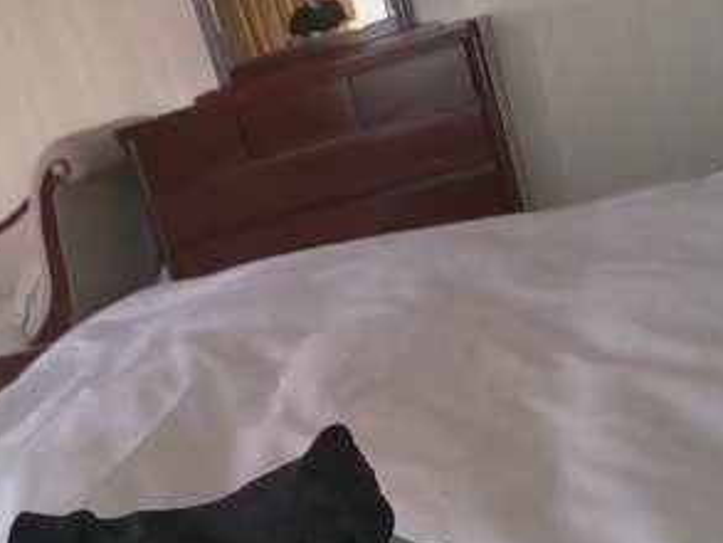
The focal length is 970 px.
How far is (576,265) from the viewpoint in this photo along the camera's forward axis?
1.04 m

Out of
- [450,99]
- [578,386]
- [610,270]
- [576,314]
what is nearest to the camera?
[578,386]

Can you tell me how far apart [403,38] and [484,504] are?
240.3 centimetres

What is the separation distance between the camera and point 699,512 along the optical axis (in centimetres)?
49.1

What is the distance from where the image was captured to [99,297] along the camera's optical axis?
309.3 centimetres

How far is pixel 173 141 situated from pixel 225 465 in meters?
2.37

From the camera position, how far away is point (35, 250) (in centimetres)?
299.8

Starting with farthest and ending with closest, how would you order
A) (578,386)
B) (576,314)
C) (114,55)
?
1. (114,55)
2. (576,314)
3. (578,386)

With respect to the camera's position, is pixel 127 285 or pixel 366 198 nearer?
pixel 366 198

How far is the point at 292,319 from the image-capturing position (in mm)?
1119

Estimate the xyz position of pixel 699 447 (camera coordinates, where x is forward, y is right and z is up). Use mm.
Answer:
(560, 196, -103)

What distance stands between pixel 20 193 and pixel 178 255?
938mm

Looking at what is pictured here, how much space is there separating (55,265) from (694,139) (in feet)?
6.76

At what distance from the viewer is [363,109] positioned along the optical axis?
2.89 m

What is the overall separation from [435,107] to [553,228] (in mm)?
1661

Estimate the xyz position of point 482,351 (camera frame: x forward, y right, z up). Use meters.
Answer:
(0.837, 0.104, -0.070)

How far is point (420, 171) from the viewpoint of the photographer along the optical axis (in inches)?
114.34

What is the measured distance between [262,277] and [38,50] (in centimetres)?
251.3

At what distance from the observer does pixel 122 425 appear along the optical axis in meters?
0.92

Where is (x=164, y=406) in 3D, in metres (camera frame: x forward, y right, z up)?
(0.927, -0.192, -0.132)

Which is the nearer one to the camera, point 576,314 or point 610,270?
point 576,314

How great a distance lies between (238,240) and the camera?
3.06 meters

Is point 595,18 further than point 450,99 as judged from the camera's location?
Yes
